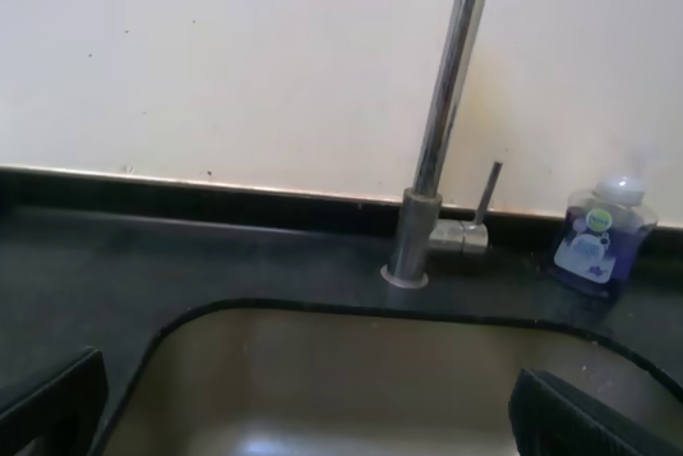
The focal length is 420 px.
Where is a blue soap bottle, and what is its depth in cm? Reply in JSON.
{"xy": [609, 224], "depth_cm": 42.4}
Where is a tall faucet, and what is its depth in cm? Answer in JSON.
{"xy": [425, 231], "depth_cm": 39.9}
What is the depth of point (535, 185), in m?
0.507
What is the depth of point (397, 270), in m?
0.425
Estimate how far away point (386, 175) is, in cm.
49.5
